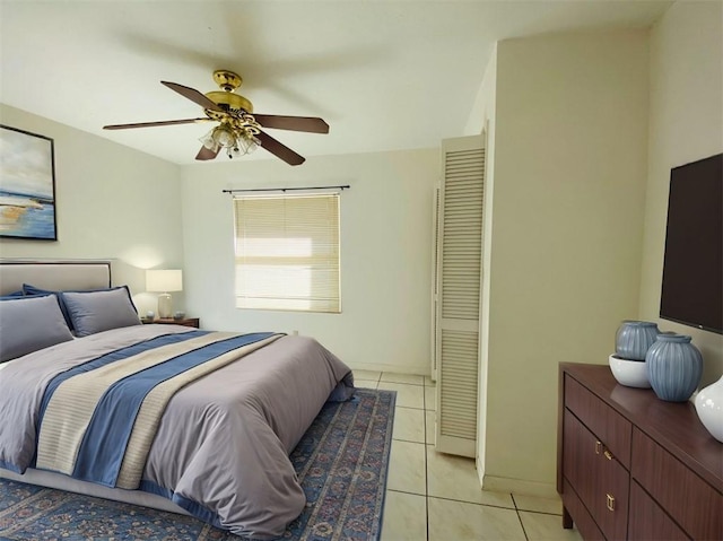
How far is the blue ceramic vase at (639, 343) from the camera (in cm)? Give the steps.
Edge pixels: (616, 332), (659, 332)
True size ≈ 17.2 cm
Size in pixels = 659 - 616 = 43 px
Focal length ≈ 320 px
Distance from the camera = focal length * true size / size in pixels = 320 * 17.2 / 43 = 128.0 cm
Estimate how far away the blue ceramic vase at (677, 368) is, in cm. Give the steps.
Edge pixels: (674, 333), (674, 402)
True size ≈ 23.4 cm
Size in pixels = 402 - 333 = 69 px
Distance from the camera = focal length * true size / size in pixels = 320 * 23.4 / 69 = 108.5 cm
